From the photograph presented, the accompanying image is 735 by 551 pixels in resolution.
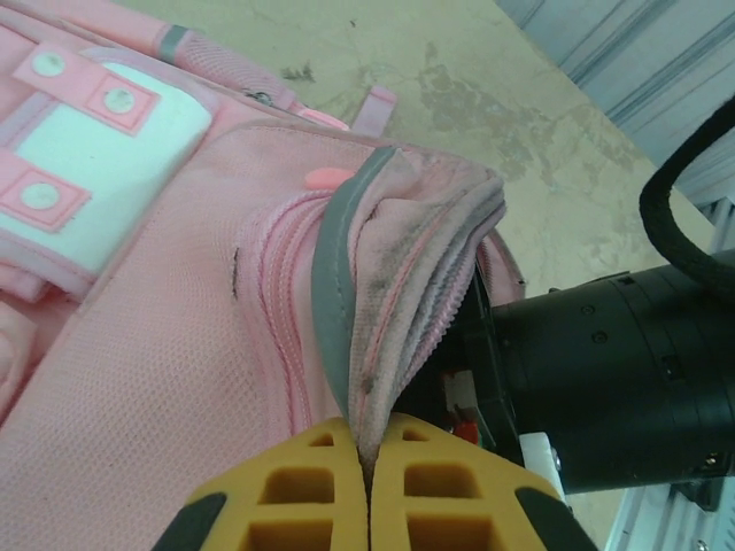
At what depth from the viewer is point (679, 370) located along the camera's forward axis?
10.5 centimetres

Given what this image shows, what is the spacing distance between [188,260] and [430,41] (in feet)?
1.328

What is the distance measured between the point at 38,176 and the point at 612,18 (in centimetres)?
62.9

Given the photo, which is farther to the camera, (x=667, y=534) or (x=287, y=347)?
(x=667, y=534)

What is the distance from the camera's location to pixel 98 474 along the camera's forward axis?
0.150 m

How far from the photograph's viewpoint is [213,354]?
16.0cm

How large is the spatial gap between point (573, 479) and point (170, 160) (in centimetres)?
21.7

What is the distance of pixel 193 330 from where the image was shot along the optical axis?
0.165 m

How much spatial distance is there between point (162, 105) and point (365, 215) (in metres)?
0.179

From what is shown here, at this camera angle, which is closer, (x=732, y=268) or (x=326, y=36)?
(x=732, y=268)

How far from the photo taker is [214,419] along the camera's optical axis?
155 mm

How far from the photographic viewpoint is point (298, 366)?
0.489 feet

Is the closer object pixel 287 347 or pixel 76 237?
pixel 287 347

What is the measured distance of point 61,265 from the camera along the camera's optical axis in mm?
191

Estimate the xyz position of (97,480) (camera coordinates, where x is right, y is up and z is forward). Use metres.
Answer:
(-0.090, -0.070, 0.150)

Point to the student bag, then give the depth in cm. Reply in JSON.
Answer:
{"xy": [149, 344], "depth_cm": 16.4}

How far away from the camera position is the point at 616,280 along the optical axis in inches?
4.92

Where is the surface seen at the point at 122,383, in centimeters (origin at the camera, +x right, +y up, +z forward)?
(-8.6, -4.0, 15.8)
